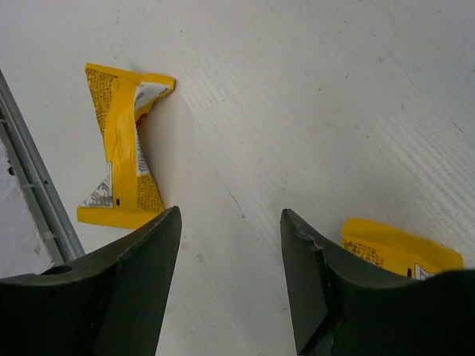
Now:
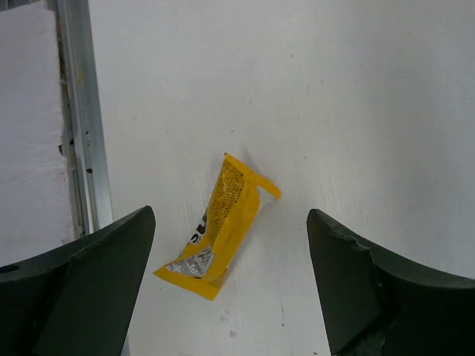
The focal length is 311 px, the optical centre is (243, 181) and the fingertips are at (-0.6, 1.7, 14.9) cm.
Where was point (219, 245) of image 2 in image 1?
[111, 153]
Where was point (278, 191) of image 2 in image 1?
[173, 80]
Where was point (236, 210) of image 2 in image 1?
[112, 106]
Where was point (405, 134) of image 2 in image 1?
out of view
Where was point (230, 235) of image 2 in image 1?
[118, 138]
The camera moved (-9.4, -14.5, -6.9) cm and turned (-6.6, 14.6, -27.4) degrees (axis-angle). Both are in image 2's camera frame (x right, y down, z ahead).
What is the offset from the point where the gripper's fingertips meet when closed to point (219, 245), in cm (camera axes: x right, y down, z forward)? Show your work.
In image 1: (111, 153)
Lens distortion: small
Without the rotation = (111, 153) rotated by (6.6, -14.6, 27.4) degrees = (45, 21)
Disparity in y = 21 - 245 = -224 px
Pixels from centre = 21 - 181 = -160 px
Depth = (focal length * move down - pixels from centre * move ahead) / disparity = (311 * (-14.5) - (-160) * (-6.9)) / (-224) = (-4509.5 - 1104) / (-224) = -5613.5 / (-224) = 25.1 cm
Right of the camera = (x - centre x) * depth / focal length = (219 - 243) * 25.1 / 311 = -1.9 cm
Down from the camera = (y - centre y) * depth / focal length = (245 - 181) * 25.1 / 311 = 5.2 cm
From the fingertips = (right, down, depth) - fingertips = (-1.9, 5.2, 25.1) - (-0.6, 1.7, 14.9) = (-1.3, 3.5, 10.2) cm
If I closed now, would that point be between the fingertips? no
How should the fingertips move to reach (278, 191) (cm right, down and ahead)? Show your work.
In image 1: (173, 80)
Lens distortion: small
Without the rotation = (173, 80) rotated by (6.6, -14.6, 27.4) degrees = (153, -14)
Disparity in y = -14 - 191 = -205 px
Pixels from centre = -14 - 181 = -195 px
Depth = (focal length * move down - pixels from centre * move ahead) / disparity = (311 * (-14.5) - (-195) * (-6.9)) / (-205) = (-4509.5 - 1345.5) / (-205) = -5855 / (-205) = 28.6 cm
Right of the camera = (x - centre x) * depth / focal length = (278 - 243) * 28.6 / 311 = 3.2 cm
Down from the camera = (y - centre y) * depth / focal length = (191 - 181) * 28.6 / 311 = 0.9 cm
From the fingertips = (right, down, depth) - fingertips = (3.2, 0.9, 28.6) - (-0.6, 1.7, 14.9) = (3.8, -0.8, 13.7) cm
If I closed now, would that point be between the fingertips? no
